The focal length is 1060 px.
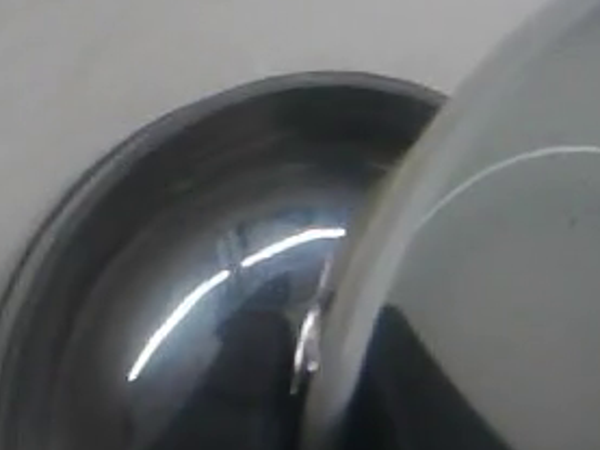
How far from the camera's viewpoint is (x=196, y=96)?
0.290 metres

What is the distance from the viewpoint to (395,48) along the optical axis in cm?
31.6

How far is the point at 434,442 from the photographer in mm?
91

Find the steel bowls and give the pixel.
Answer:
[165, 314]

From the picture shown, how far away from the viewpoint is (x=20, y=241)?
0.267 m

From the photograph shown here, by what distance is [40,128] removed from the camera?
0.894 feet

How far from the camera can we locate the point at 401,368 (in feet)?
0.350

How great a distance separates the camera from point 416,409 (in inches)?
3.83

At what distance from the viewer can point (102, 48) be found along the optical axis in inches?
11.09
